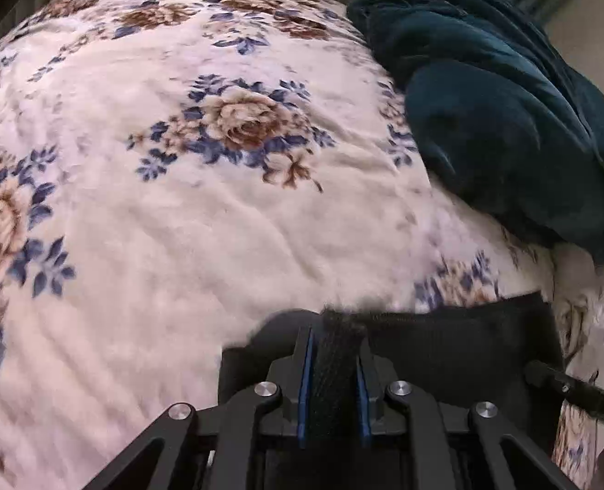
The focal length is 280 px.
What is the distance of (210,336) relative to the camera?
197 millimetres

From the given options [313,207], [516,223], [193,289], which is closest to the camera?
[193,289]

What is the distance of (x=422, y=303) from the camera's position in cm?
29.0

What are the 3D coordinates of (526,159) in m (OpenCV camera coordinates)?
(0.364, -0.151, 0.339)

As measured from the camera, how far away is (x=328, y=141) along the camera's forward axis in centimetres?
33.5

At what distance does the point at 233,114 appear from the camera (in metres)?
0.300

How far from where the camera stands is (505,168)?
36.0 centimetres

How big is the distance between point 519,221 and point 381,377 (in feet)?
1.837

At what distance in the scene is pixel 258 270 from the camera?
23.5cm

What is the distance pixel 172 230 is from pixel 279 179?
0.120 metres

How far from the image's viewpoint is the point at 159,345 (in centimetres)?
17.8

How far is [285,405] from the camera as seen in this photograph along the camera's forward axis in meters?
0.070

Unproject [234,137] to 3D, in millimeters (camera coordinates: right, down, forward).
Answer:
(-76, -117, 285)

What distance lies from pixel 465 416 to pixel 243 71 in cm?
43.6

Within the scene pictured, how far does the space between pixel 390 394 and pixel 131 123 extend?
1.073 feet

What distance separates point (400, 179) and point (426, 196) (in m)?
0.046

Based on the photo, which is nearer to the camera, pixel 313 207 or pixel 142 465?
pixel 142 465

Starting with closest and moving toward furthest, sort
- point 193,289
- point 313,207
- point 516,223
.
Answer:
point 193,289 → point 313,207 → point 516,223

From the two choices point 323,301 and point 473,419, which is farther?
point 323,301

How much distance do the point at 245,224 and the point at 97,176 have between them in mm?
157

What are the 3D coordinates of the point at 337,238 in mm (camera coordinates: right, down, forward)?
(35, -6, 280)

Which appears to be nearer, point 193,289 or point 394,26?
point 193,289

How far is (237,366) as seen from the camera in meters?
0.170
